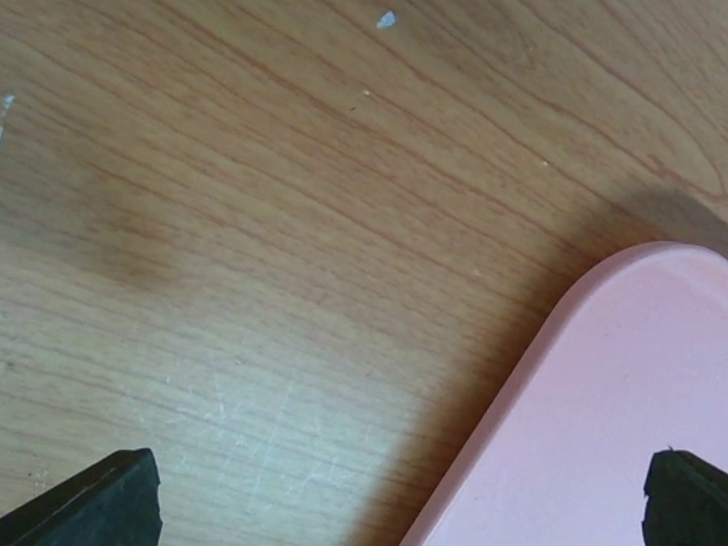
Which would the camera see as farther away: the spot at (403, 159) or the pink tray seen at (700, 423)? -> The pink tray seen at (700, 423)
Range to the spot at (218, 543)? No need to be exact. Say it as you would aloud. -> One hundred fifty-three millimetres
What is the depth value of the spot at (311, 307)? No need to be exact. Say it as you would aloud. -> One hundred thirty-five millimetres
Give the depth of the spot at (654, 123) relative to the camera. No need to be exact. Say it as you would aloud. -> One hundred forty-two millimetres
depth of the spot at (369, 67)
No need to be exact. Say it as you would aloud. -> One hundred nineteen millimetres
